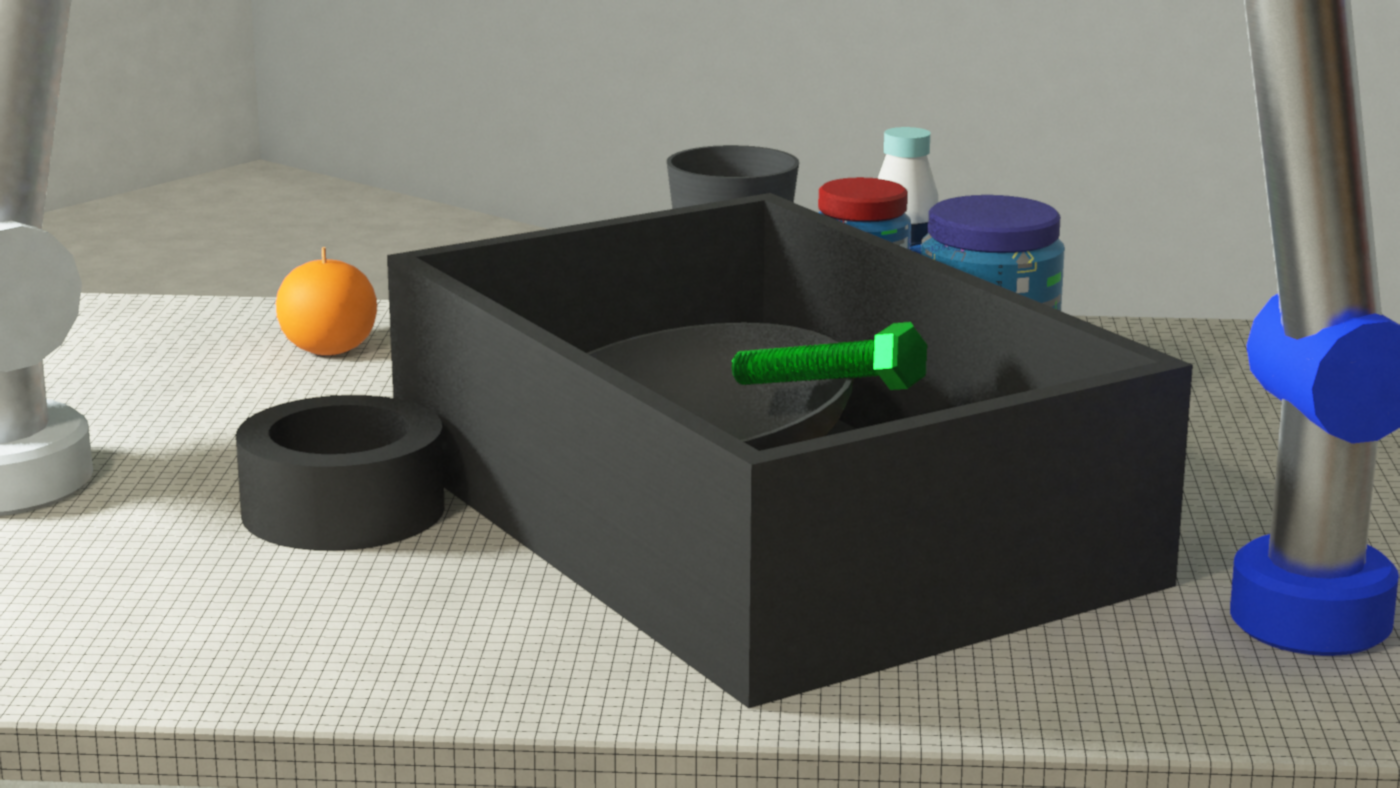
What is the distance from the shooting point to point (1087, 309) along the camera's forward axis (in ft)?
13.367

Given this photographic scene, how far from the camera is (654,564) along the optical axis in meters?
1.161

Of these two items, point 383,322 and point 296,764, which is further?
point 383,322

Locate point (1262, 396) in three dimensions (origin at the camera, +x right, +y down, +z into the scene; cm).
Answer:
(35.0, 0.2, 150.6)

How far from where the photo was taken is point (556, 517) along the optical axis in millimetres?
1243

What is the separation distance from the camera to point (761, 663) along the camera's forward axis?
1.104m

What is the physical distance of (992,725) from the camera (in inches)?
43.02

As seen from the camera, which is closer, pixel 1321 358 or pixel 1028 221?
pixel 1321 358

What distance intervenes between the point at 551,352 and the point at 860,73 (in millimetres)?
3103

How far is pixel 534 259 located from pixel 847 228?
0.607ft

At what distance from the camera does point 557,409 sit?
1.220m

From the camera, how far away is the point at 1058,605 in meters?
1.195

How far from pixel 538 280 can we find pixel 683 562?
1.070 feet

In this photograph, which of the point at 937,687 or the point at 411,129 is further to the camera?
the point at 411,129

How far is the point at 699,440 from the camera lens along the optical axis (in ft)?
3.617

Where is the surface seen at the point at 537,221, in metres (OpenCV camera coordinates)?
(-0.326, -0.347, 4.861)

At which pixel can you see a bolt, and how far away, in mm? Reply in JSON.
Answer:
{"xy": [840, 360], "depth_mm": 1309}

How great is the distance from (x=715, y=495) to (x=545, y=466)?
0.555ft
